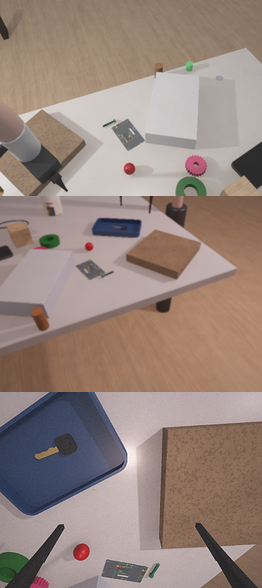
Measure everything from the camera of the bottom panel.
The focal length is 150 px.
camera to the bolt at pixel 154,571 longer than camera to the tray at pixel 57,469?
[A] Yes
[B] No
[A]
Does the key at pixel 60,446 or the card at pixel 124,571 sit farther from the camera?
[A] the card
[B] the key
[A]
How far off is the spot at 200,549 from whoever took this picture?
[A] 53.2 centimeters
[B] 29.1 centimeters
[B]
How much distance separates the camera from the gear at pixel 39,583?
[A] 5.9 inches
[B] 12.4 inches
[B]
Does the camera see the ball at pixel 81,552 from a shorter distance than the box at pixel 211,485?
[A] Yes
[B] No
[B]
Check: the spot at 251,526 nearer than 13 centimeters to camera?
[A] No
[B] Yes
[A]
